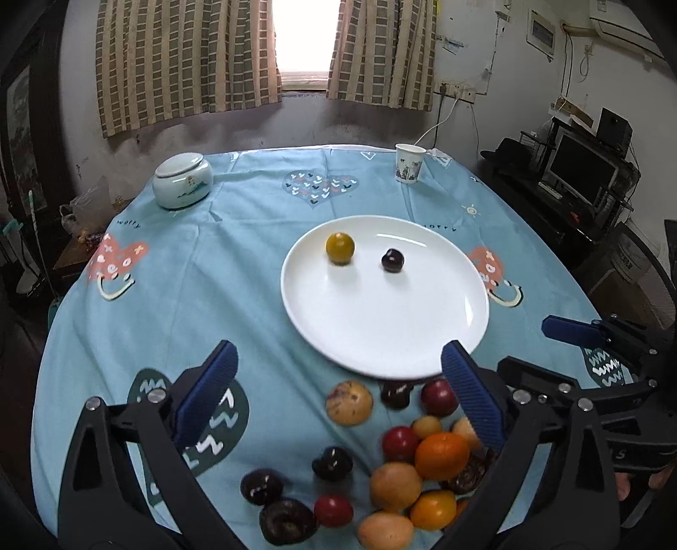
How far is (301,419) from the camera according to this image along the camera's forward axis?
0.209m

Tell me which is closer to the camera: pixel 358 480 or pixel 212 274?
pixel 358 480

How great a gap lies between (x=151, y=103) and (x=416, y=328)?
1.280 m

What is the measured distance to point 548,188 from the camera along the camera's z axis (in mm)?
886

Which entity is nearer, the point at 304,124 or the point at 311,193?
the point at 311,193

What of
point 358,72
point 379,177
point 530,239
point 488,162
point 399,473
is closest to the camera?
point 399,473

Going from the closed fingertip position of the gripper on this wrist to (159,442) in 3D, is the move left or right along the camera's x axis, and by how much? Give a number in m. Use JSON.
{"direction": "left", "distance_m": 0.047}

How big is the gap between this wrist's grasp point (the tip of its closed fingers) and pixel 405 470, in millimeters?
141

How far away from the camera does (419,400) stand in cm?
22.9

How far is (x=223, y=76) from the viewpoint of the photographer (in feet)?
2.286

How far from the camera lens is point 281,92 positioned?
2.979 ft

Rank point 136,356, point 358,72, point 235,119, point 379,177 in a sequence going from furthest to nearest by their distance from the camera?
point 235,119
point 358,72
point 379,177
point 136,356

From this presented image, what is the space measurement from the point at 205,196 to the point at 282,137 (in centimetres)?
73.6

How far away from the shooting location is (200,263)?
1.120 feet

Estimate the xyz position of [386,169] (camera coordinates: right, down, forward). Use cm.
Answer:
(12.1, -24.8, 61.2)

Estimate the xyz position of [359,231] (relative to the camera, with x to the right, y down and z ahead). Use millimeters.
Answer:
(32, -56, 386)

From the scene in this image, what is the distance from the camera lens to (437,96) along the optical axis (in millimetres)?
1001

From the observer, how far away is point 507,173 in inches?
41.08

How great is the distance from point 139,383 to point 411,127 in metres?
1.355

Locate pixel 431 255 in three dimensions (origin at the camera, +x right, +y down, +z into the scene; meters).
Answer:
(0.139, -0.019, 0.370)

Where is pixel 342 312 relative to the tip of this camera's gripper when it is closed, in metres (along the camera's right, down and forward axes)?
(0.005, 0.016, 0.166)

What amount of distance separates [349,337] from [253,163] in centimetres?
52.3

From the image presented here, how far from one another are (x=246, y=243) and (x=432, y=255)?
281 millimetres

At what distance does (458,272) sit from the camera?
341mm

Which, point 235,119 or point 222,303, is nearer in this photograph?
point 222,303

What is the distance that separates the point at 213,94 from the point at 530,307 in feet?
3.688

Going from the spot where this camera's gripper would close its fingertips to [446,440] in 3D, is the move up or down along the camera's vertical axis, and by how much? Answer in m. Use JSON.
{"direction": "down", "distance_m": 0.103}
